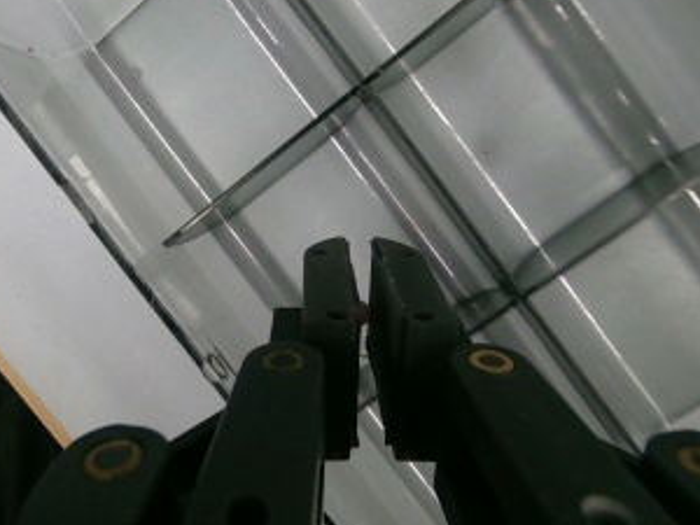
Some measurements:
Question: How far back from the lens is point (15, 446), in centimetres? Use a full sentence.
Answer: Point (15, 446) has a depth from the camera of 24.1cm.

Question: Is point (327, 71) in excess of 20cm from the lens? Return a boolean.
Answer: false

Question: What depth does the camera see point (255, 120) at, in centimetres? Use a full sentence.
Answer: In this image, the depth of point (255, 120) is roughly 13.4cm.

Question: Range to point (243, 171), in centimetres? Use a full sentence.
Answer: The distance from the camera to point (243, 171) is 13.6cm.

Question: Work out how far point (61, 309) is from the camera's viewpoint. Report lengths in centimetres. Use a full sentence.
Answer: Measured from the camera, point (61, 309) is 14.5cm away.

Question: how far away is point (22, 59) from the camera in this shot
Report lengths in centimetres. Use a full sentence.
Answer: Relative to the camera, point (22, 59) sits at a depth of 13.5cm.

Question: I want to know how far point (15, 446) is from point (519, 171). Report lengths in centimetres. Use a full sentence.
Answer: Point (15, 446) and point (519, 171) are 26.3cm apart.

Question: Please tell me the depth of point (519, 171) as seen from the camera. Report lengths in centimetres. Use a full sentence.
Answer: The z-distance from the camera to point (519, 171) is 13.3cm.

